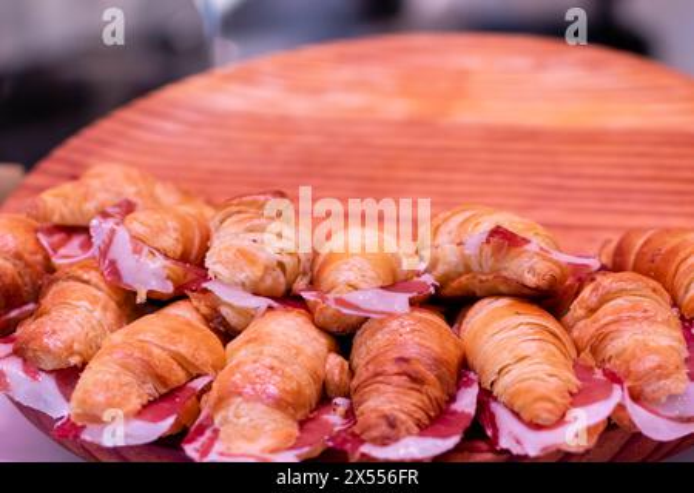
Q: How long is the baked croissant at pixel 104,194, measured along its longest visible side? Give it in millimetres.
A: 92 millimetres
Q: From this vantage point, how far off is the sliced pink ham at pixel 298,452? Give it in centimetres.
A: 59.7 centimetres
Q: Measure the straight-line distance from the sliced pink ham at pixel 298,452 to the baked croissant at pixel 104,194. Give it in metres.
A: 0.242 metres
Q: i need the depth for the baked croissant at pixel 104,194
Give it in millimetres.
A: 776 millimetres
